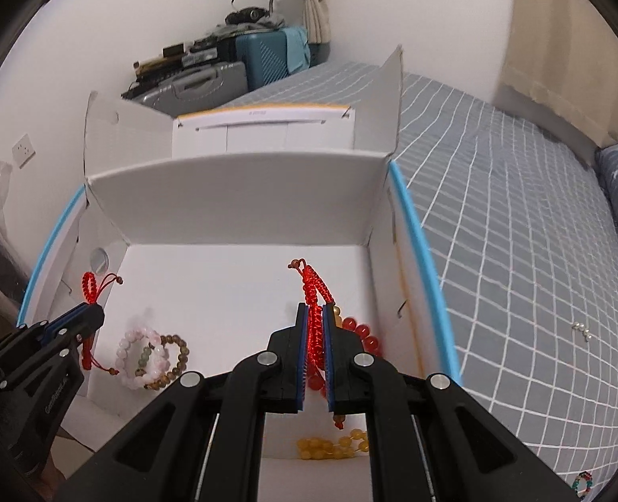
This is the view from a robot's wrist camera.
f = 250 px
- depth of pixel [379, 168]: 0.20 meters
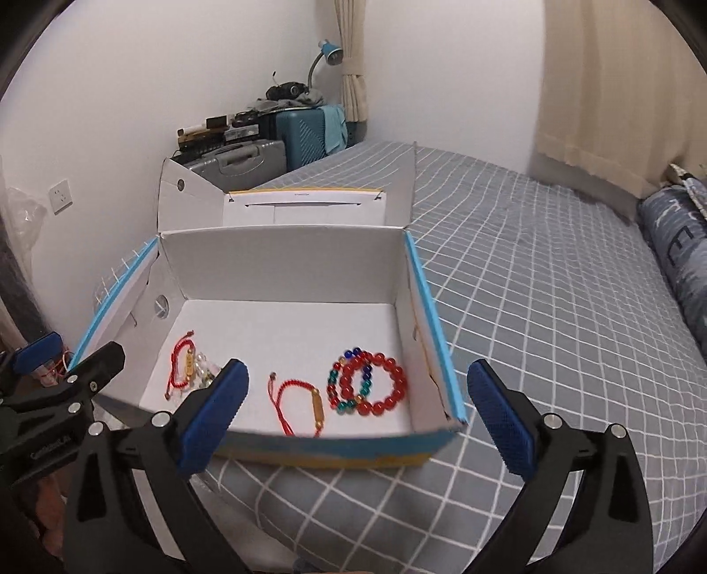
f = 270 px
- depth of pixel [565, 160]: 0.77 meters
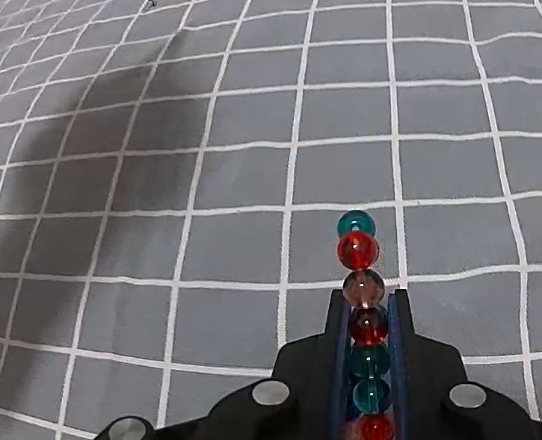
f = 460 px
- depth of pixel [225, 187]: 0.22 meters
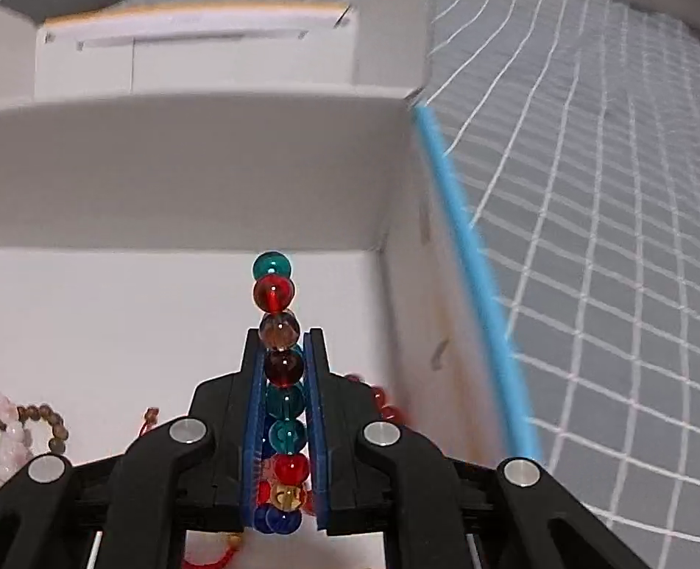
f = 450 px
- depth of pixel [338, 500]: 0.07 meters
